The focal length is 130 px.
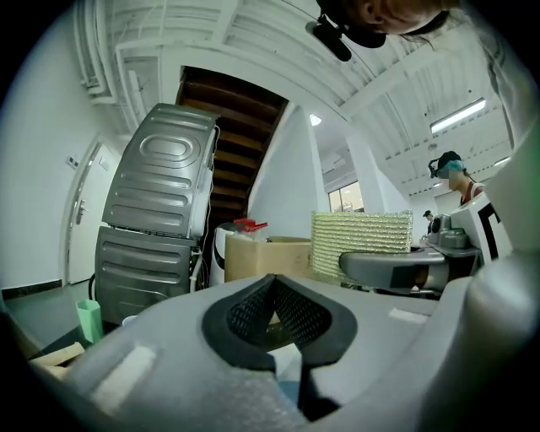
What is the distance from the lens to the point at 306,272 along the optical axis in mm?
471

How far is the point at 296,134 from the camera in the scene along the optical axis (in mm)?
1273

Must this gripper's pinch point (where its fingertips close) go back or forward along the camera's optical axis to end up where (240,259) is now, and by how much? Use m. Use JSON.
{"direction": "forward", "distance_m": 0.396}

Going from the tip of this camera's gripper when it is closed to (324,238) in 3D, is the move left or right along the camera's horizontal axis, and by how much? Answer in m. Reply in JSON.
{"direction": "right", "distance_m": 0.059}

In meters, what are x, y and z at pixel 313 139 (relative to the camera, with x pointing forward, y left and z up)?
(1.111, -0.399, 0.716)

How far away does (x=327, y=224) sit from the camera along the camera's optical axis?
15.5cm

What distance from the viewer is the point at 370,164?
1264 millimetres

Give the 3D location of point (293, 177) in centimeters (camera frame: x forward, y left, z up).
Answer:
(124.5, -20.8, 35.7)

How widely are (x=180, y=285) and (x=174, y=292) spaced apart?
0.144 ft

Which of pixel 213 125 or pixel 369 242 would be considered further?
pixel 213 125

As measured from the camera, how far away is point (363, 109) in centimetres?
115.9

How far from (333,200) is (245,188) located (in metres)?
3.972

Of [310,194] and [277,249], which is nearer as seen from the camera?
[277,249]

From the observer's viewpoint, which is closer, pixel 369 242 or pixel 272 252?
pixel 369 242

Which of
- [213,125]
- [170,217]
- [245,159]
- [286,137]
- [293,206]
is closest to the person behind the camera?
[170,217]

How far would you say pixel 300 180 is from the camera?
3.729 ft

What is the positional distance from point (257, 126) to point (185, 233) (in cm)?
148.1

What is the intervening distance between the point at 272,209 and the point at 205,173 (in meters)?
0.947

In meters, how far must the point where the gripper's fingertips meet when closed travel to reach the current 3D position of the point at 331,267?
0.074

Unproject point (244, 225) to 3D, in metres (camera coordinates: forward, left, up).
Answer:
(0.717, 0.161, -0.073)

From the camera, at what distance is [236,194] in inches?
80.25

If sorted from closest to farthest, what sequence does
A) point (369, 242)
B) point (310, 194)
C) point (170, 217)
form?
point (369, 242) < point (170, 217) < point (310, 194)

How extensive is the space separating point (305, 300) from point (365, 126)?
253.2 cm

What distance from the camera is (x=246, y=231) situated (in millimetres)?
681

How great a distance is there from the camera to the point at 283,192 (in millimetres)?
1365

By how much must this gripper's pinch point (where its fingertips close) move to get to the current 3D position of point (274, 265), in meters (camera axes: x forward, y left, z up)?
(0.305, 0.001, -0.125)

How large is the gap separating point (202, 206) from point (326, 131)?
2015mm
